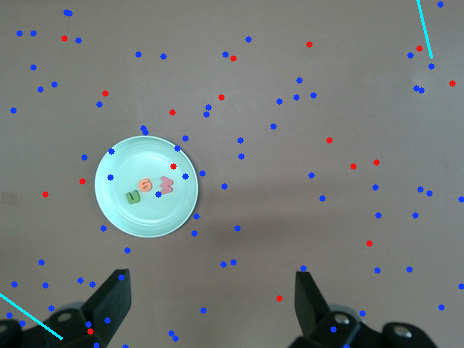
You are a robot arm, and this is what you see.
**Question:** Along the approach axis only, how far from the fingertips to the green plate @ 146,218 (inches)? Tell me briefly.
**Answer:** Something like 15.6 inches.

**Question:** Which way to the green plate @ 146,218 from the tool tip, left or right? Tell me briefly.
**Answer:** left

